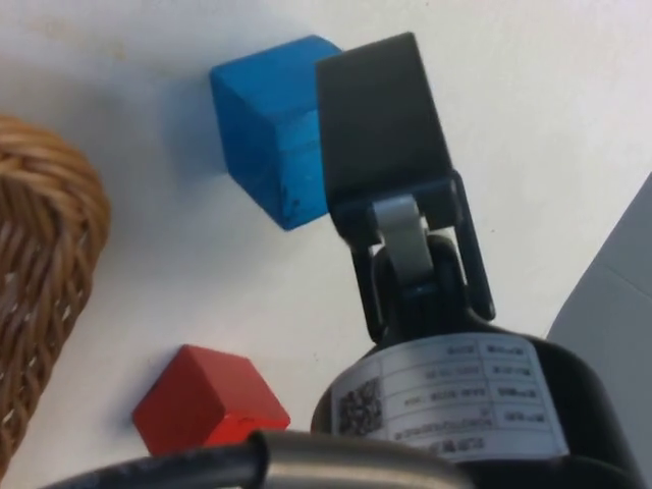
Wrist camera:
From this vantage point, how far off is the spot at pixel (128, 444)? 339 millimeters
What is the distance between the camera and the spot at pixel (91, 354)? 286 millimeters
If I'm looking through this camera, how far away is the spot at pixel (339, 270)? 357 millimeters
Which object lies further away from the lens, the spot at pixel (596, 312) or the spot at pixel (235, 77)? the spot at pixel (596, 312)
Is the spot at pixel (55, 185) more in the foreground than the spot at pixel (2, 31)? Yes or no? yes
